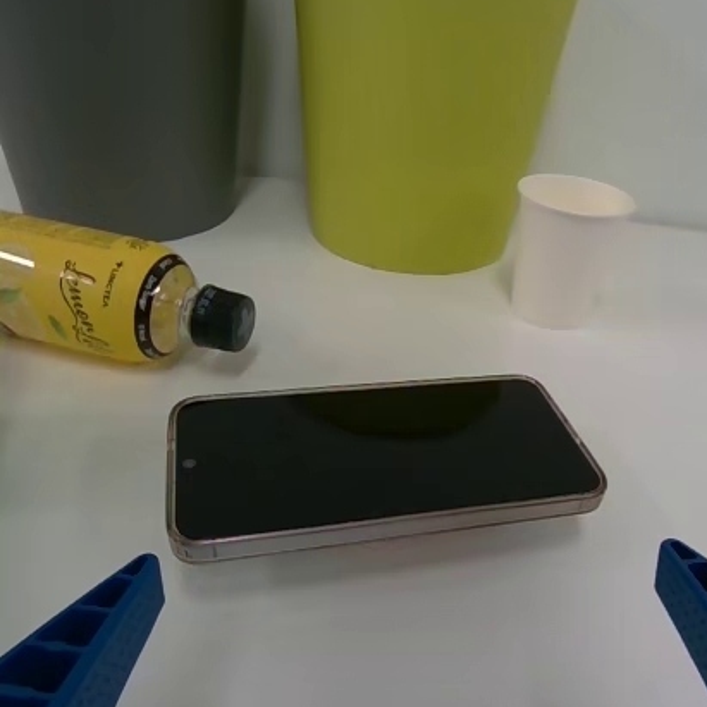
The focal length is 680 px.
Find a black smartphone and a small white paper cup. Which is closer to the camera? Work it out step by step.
Black smartphone: pixel (381, 460), depth ≈ 25.8 cm
Small white paper cup: pixel (571, 248), depth ≈ 40.0 cm
Comparison: 25.8 < 40.0
Closer: black smartphone
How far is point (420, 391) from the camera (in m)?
0.297
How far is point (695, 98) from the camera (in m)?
0.567
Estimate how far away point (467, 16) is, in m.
0.382
